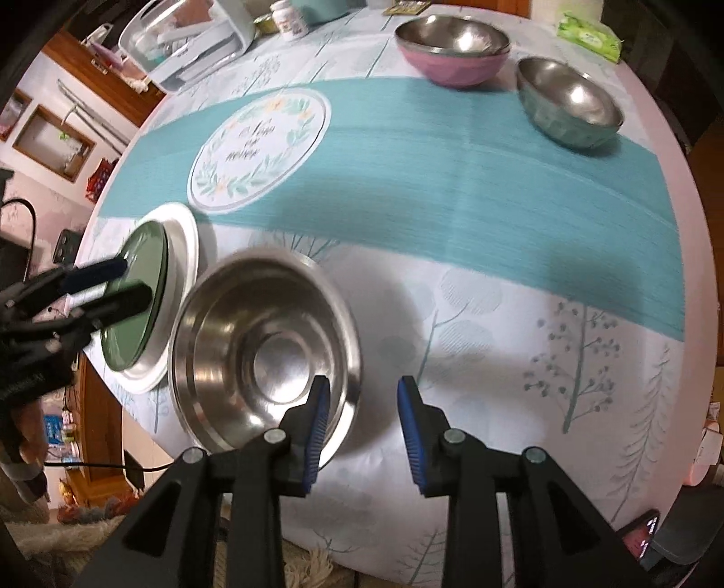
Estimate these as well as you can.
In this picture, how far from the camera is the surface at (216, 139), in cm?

29.1

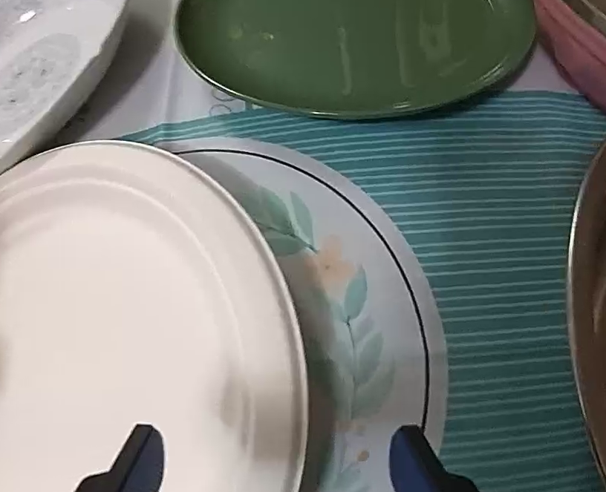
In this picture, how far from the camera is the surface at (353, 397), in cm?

14.4

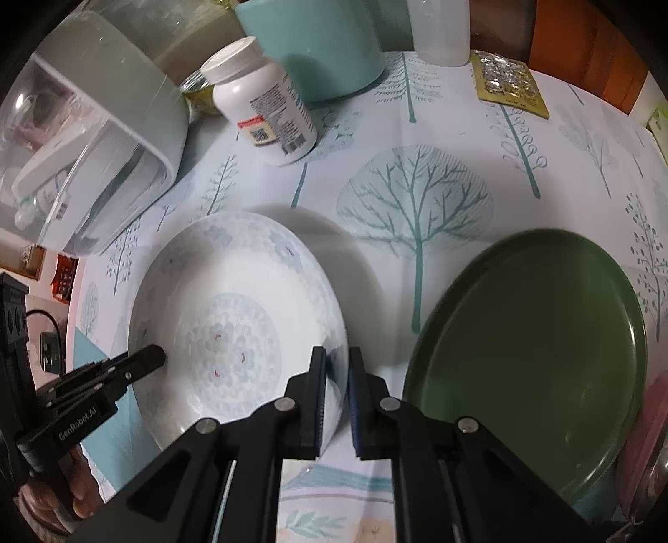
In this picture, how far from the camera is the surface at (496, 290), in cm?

11.2

